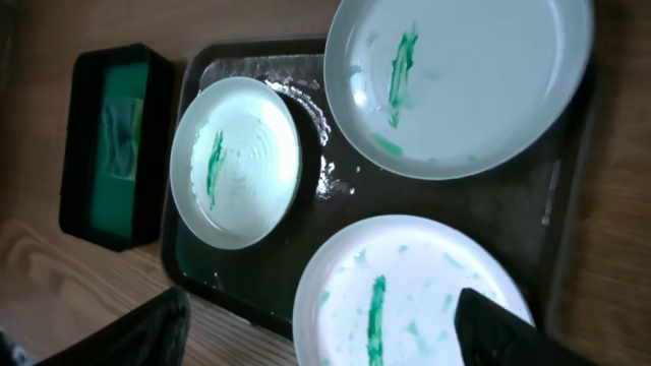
1. The plate at (x=390, y=270) — left of the gripper or not? True or false?
False
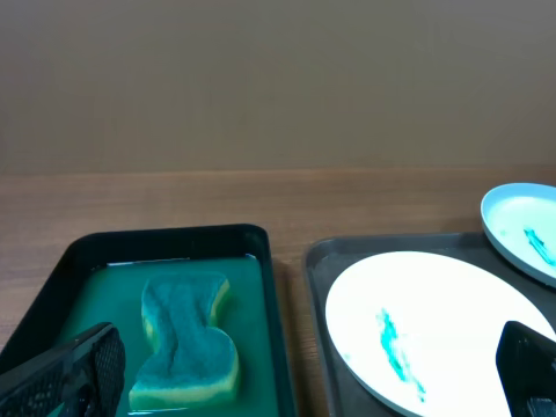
2. The green sponge — left of the gripper or not? True or false?
True
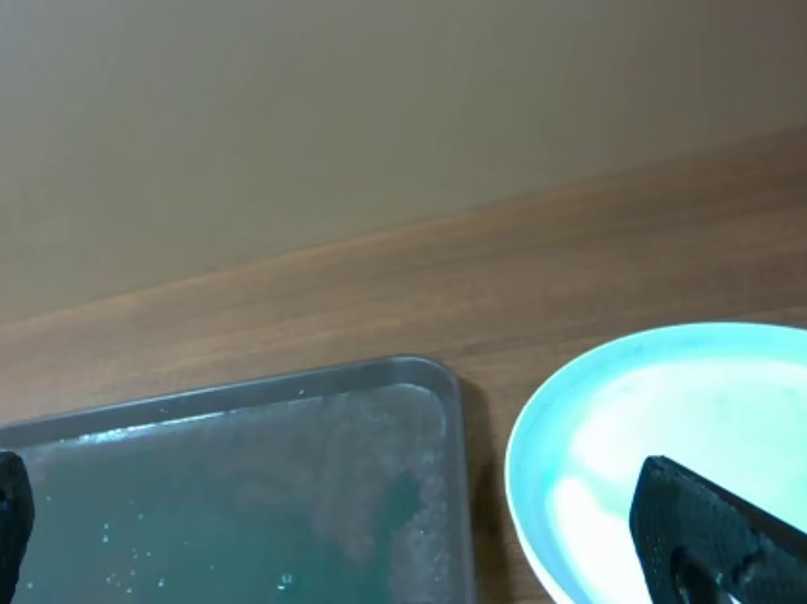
3. The plate at (x=798, y=413) — left of the gripper or not? True or false?
False
